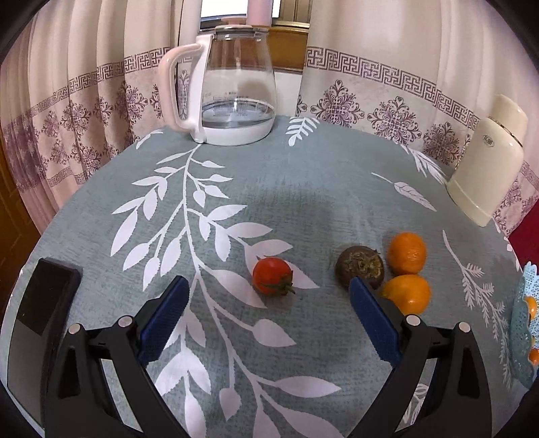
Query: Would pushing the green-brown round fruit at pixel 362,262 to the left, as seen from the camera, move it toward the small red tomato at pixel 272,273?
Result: yes
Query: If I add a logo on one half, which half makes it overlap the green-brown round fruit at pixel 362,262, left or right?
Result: right
